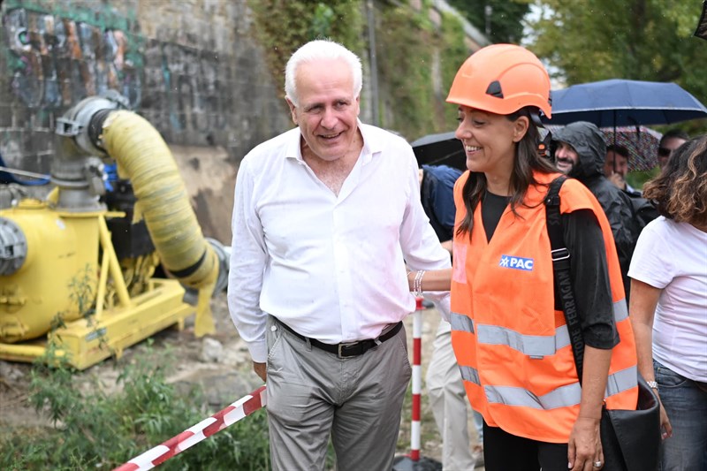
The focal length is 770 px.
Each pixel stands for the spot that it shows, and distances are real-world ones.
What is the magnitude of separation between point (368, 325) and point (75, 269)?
4723 millimetres

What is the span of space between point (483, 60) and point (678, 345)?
1.36m

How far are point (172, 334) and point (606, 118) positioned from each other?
5.01 meters

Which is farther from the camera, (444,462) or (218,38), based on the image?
(218,38)

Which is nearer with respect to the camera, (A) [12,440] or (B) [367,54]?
(A) [12,440]

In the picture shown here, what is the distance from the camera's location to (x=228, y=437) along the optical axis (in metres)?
4.40

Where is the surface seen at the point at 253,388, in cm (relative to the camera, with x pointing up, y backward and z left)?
(-120, -606, 79)

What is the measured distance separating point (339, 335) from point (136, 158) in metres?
3.91

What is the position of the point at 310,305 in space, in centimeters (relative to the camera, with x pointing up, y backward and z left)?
(-25, -274, 15)

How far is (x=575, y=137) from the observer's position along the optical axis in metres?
4.08

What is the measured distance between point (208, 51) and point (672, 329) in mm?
10770

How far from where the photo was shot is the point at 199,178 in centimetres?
1189

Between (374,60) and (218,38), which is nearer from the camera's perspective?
(218,38)

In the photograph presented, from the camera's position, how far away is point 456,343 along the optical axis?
8.62 feet

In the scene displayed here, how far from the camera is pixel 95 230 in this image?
702 cm

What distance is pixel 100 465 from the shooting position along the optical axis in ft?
13.8

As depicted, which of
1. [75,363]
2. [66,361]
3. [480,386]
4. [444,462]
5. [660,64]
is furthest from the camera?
[660,64]

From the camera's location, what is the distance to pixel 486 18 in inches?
1436

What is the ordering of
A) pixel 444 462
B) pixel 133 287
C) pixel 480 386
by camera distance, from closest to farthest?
pixel 480 386 < pixel 444 462 < pixel 133 287

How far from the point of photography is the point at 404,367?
9.73ft

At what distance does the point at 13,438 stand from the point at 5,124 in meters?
4.56

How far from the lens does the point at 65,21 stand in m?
9.06

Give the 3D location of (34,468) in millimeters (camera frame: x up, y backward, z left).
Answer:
(-1257, -4145, 1722)
